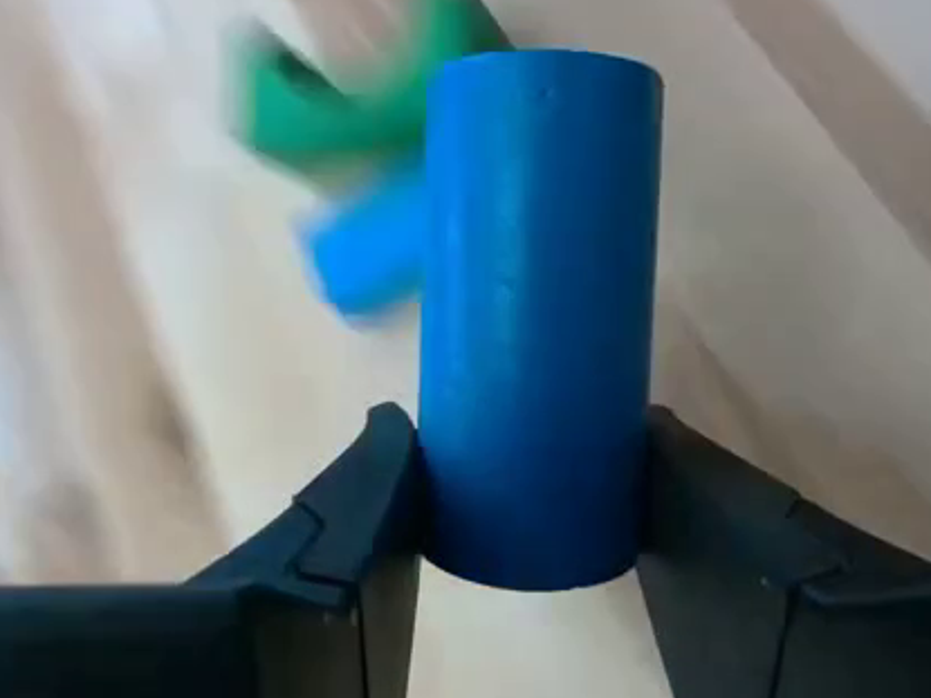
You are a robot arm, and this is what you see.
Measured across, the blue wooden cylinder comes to 28 millimeters.
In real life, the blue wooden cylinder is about 62 millimeters long.
